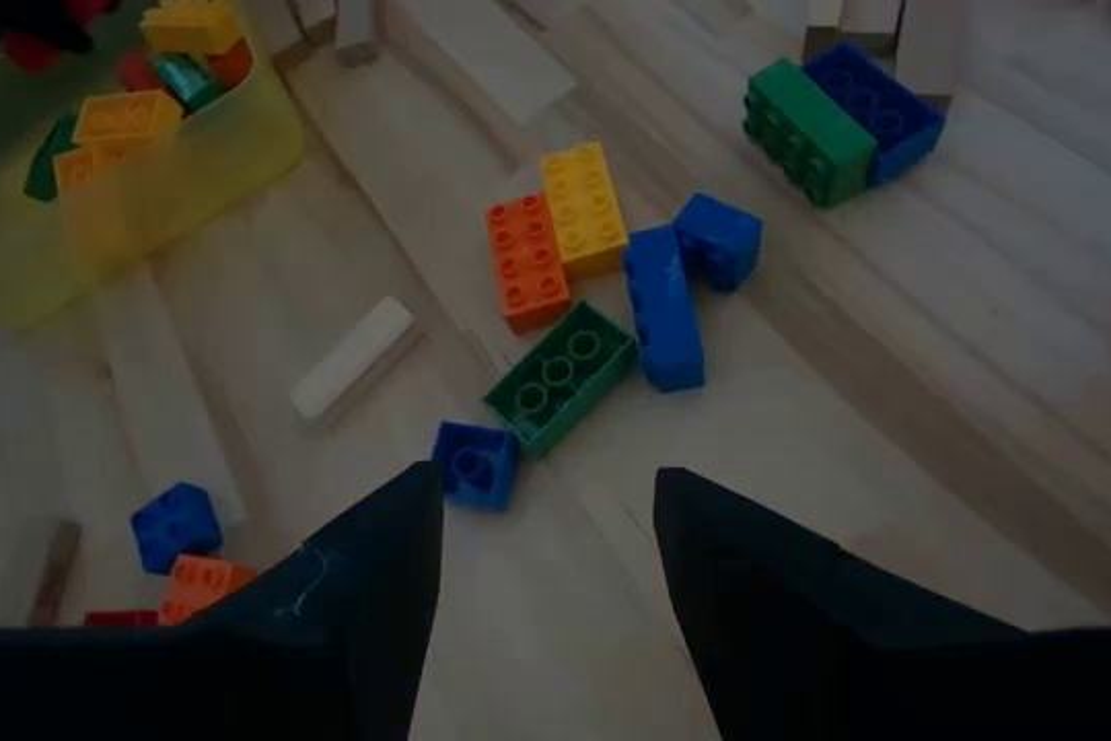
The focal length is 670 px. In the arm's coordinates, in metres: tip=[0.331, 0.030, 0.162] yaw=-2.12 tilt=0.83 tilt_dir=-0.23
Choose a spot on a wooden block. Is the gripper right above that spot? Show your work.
Wooden block: at (375, 342)
Where the gripper would land: (667, 591)
Gap right in the picture ≈ -0.126 m
Gap up in the picture ≈ 0.118 m
Picture right, in the arm's axes = (cos(yaw), sin(yaw)) = (cos(-2.12), sin(-2.12)) = (-0.522, -0.853)
Picture up, in the arm's axes = (-sin(yaw), cos(yaw)) = (0.853, -0.522)
Move = gap right * picture right + gap up * picture up = -0.126 * (-0.522, -0.853) + 0.118 * (0.853, -0.522) = (0.166, 0.046) m
Target = tip + move = (0.331, 0.030) + (0.166, 0.046) = (0.497, 0.076) m
Distance to move = sqrt(0.166^2 + 0.046^2) = 0.172 m
Lined up (within 0.02 m)? 0.172 >= 0.02, so no
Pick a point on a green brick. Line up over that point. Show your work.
Green brick: at (572, 369)
Where the gripper would land: (667, 591)
Gap right in the picture ≈ -0.028 m
Gap up in the picture ≈ 0.090 m
Picture right, in the arm's axes = (cos(yaw), sin(yaw)) = (cos(-2.12), sin(-2.12)) = (-0.522, -0.853)
Picture up, in the arm's axes = (-sin(yaw), cos(yaw)) = (0.853, -0.522)
Move = gap right * picture right + gap up * picture up = -0.028 * (-0.522, -0.853) + 0.090 * (0.853, -0.522) = (0.091, -0.023) m
Target = tip + move = (0.331, 0.030) + (0.091, -0.023) = (0.422, 0.007) m
Distance to move = sqrt(0.091^2 + (-0.023)^2) = 0.094 m
Lined up already (within 0.02 m)? 0.094 >= 0.02, so no
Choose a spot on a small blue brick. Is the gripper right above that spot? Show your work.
Small blue brick: at (655, 266)
Where the gripper would land: (667, 591)
Gap right in the picture ≈ 0.011 m
Gap up in the picture ≈ 0.128 m
Picture right, in the arm's axes = (cos(yaw), sin(yaw)) = (cos(-2.12), sin(-2.12)) = (-0.522, -0.853)
Picture up, in the arm's axes = (-sin(yaw), cos(yaw)) = (0.853, -0.522)
Move = gap right * picture right + gap up * picture up = 0.011 * (-0.522, -0.853) + 0.128 * (0.853, -0.522) = (0.103, -0.076) m
Target = tip + move = (0.331, 0.030) + (0.103, -0.076) = (0.434, -0.046) m
Distance to move = sqrt(0.103^2 + (-0.076)^2) = 0.128 m
Lined up (within 0.02 m)? 0.128 >= 0.02, so no
